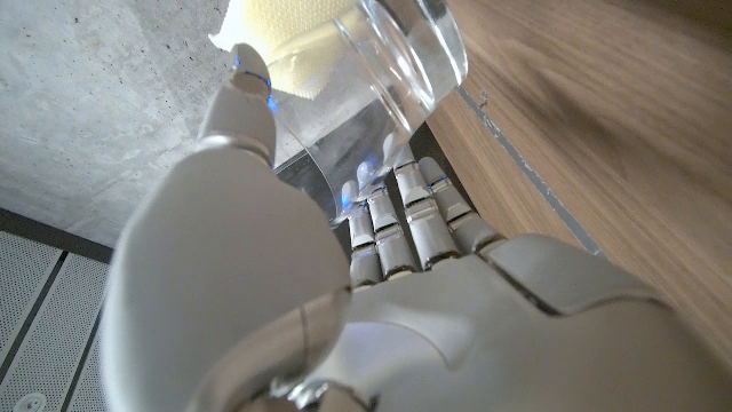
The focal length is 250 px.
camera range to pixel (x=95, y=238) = 1155 millimeters
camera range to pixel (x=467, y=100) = 355 millimeters
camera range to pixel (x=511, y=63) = 222 millimeters
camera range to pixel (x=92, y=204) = 1023 millimeters
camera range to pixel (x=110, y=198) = 1022 millimeters
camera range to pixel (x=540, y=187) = 254 millimeters
